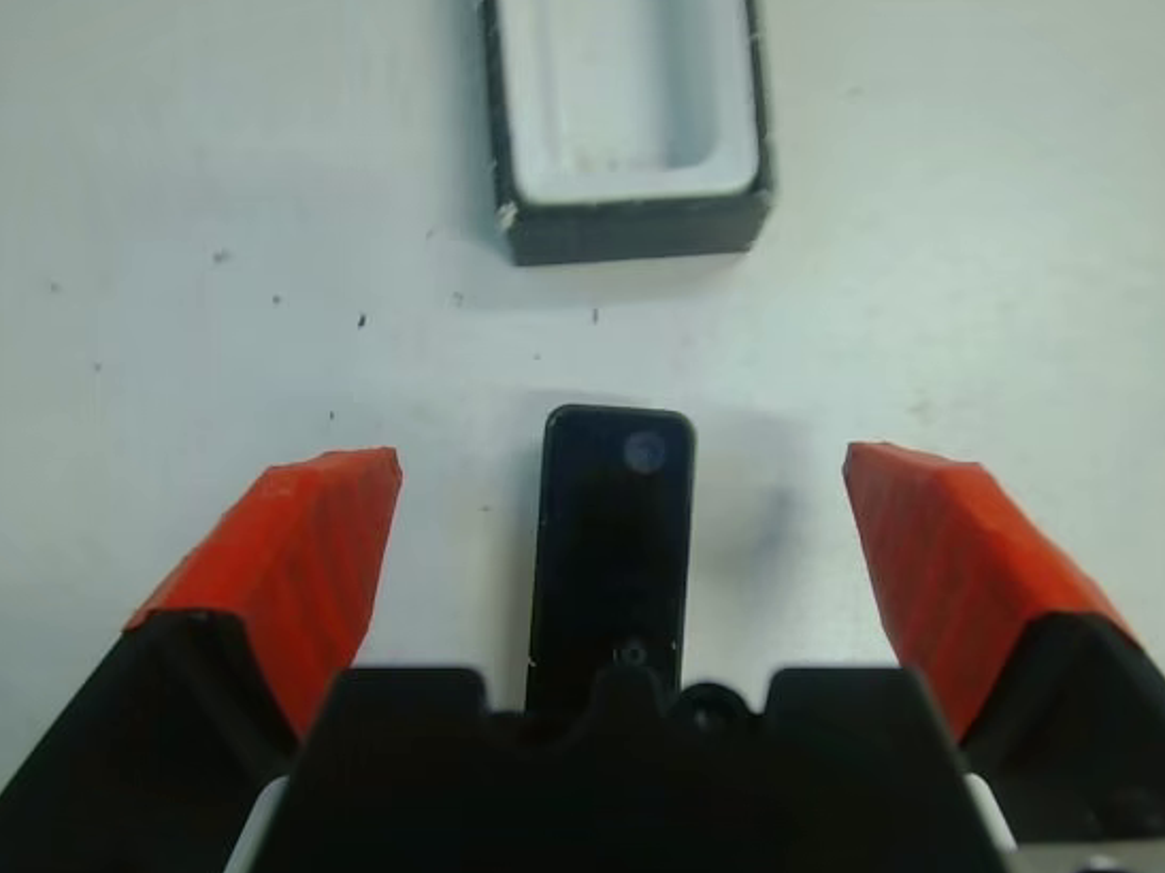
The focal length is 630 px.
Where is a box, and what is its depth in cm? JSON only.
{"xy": [622, 96], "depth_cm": 12.7}
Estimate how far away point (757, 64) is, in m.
0.11
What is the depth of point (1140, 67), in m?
0.13
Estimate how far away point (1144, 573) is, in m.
0.13
